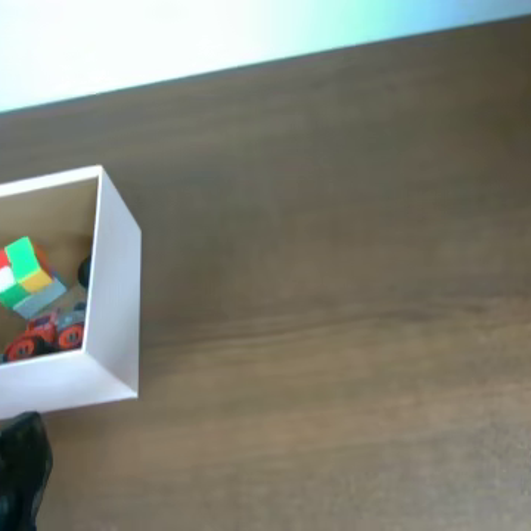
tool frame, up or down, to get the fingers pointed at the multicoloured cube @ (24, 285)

Down.

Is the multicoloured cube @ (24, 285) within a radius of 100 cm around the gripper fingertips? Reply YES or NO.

YES.

